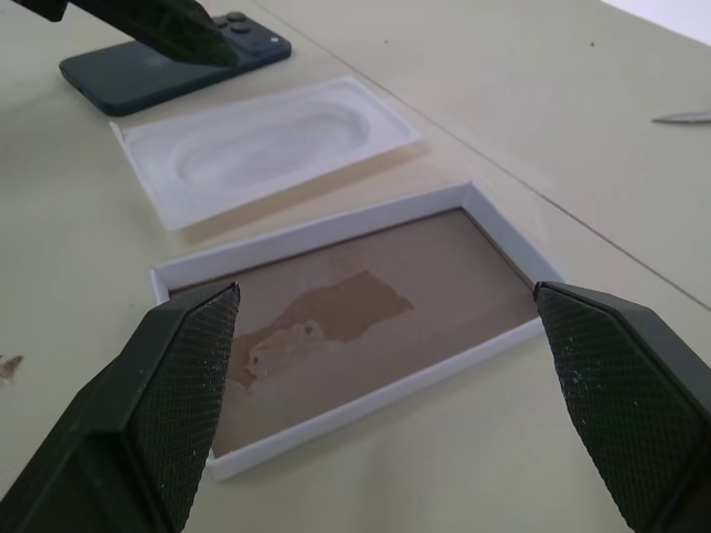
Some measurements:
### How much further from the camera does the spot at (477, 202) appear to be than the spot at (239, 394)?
The depth offset of the spot at (477, 202) relative to the spot at (239, 394) is 7.8cm.

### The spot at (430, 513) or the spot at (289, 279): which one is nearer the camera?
From the camera's viewpoint, the closer of the spot at (430, 513) and the spot at (289, 279) is the spot at (430, 513).

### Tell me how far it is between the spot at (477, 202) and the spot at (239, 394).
In the real scene, the spot at (477, 202) and the spot at (239, 394) are separated by 16.8cm, point to point.

